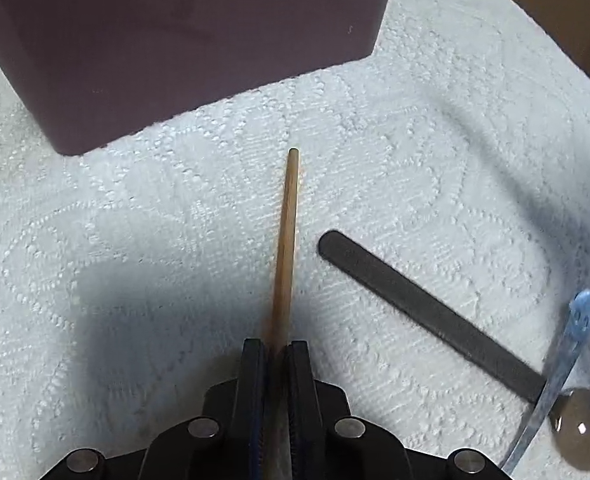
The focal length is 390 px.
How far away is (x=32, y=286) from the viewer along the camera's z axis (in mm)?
126

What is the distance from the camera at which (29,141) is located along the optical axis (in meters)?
0.15

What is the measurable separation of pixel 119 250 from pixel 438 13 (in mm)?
248

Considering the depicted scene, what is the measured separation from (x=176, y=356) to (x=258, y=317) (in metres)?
0.03

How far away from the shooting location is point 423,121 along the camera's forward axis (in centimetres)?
17.5

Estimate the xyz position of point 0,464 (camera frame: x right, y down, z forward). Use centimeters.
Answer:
(-10.6, 8.2, 9.4)

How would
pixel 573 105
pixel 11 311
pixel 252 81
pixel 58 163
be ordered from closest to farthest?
1. pixel 11 311
2. pixel 58 163
3. pixel 252 81
4. pixel 573 105

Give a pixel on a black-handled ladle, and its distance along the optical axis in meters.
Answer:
(430,314), 0.131 meters

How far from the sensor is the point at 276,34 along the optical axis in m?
0.15

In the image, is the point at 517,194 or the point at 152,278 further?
the point at 517,194

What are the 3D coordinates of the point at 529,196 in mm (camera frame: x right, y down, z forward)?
(112, -21, 162)

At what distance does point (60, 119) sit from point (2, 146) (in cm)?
5.8

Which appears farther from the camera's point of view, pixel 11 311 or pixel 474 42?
pixel 474 42

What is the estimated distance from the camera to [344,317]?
13.1cm

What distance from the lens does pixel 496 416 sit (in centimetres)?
11.8

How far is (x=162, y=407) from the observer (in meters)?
0.11

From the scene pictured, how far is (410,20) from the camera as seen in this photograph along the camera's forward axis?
21.6 cm

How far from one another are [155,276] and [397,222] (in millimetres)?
93
